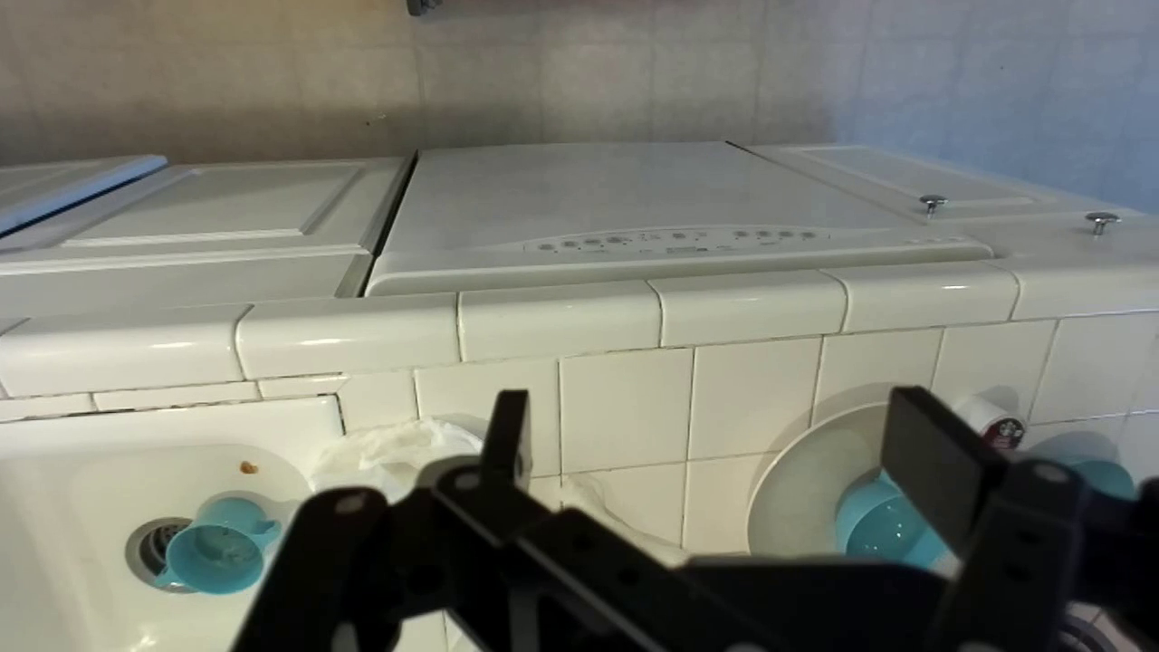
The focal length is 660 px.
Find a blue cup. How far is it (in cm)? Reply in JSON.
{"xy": [215, 553], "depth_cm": 54.2}
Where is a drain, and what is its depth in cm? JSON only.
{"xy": [147, 544], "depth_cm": 54.4}
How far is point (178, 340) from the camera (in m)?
0.48
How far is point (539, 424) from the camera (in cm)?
54.6
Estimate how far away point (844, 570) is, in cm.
9.5
